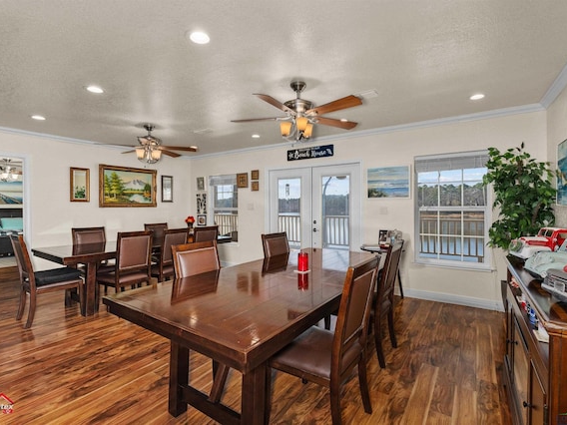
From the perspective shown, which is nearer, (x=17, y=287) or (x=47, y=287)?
(x=47, y=287)

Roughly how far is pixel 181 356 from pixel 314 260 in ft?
4.78

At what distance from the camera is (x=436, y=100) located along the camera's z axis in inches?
130

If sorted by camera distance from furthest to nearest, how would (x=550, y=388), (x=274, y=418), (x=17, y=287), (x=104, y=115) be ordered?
1. (x=17, y=287)
2. (x=104, y=115)
3. (x=274, y=418)
4. (x=550, y=388)

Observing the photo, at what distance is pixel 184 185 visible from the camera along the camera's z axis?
689 cm

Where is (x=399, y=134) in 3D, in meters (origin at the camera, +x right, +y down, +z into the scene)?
(1.67, -1.13, 4.33)

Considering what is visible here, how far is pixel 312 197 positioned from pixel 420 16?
11.6ft

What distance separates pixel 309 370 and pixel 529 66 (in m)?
2.96

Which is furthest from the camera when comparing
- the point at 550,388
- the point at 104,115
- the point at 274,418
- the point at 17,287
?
the point at 17,287

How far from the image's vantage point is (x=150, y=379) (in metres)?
2.26

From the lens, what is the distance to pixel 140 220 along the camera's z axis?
616cm

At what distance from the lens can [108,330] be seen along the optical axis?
10.2 feet

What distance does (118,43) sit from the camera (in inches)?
85.7

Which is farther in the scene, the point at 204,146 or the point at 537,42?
the point at 204,146

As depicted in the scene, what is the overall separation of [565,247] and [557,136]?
6.55 ft

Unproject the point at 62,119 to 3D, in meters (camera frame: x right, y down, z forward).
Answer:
(-2.95, -1.24, 4.00)

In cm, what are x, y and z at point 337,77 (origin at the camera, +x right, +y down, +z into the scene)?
(49, -122, 272)

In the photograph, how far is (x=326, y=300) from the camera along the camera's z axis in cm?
167

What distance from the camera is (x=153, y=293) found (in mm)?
1760

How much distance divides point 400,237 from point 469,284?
39.9 inches

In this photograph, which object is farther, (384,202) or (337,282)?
(384,202)

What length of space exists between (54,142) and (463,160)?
6.28 m

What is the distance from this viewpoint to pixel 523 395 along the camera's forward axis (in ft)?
4.76
